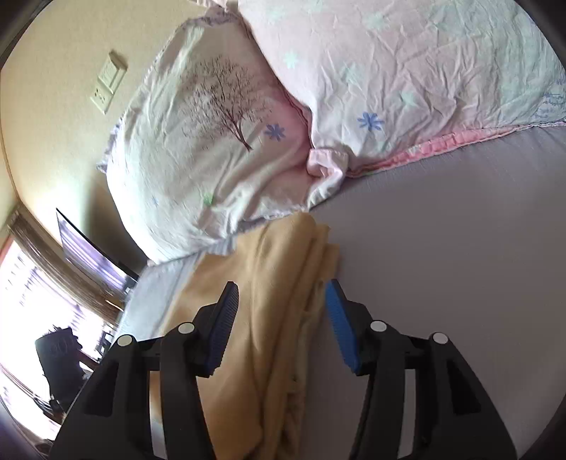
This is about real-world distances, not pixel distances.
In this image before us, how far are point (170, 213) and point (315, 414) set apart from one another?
13.52 inches

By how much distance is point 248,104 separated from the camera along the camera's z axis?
232mm

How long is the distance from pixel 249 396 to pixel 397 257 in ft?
0.48

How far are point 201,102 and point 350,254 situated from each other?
0.821ft

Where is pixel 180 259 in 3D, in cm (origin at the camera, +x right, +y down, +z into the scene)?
(-23.0, 6.5, 44.0)

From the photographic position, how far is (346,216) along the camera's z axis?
22.7 cm

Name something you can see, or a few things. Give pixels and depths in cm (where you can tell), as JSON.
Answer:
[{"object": "garment", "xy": [279, 283], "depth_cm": 14.4}, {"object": "window", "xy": [35, 301]}]

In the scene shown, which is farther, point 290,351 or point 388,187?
point 388,187

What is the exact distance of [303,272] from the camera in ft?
0.52

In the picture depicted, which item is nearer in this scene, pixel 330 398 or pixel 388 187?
pixel 330 398

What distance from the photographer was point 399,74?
0.13 meters

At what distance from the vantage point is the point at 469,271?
10.8cm

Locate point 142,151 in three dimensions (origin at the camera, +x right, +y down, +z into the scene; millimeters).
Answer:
(-227, -125, 275)

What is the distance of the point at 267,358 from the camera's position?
0.373 feet

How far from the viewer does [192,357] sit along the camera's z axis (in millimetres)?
64

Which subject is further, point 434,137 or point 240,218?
point 240,218

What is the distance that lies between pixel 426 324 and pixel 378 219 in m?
0.11

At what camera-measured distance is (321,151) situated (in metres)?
0.23
